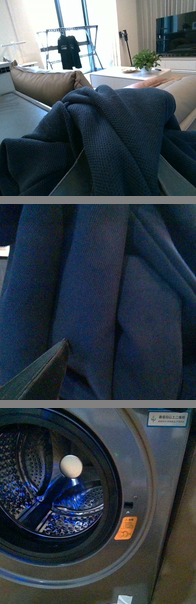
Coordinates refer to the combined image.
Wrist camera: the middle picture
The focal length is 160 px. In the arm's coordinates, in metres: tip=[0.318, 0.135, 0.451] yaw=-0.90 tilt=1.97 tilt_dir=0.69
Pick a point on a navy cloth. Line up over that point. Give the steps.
Navy cloth: at (109, 285)
Spot straight below the gripper: (130, 340)
Error right in the picture ≈ -0.014 m
Error up in the picture ≈ -0.010 m (as if seen from straight overhead; perspective puts the point's pixel above the landing spot)
Picture right, in the arm's axes = (cos(yaw), sin(yaw)) = (cos(-0.90), sin(-0.90)) = (0.622, -0.783)
Picture up, in the arm's axes = (-sin(yaw), cos(yaw)) = (0.783, 0.622)
Move = error right × picture right + error up × picture up = -0.014 × (0.622, -0.783) + (-0.010) × (0.783, 0.622) = (-0.017, 0.005) m
New position = tip + move = (0.318, 0.135) + (-0.017, 0.005) = (0.301, 0.140) m
Length of the move = √((-0.017)² + 0.005²) = 0.018 m
Lined up before the move (within 0.02 m)? 0.018 < 0.02, so yes
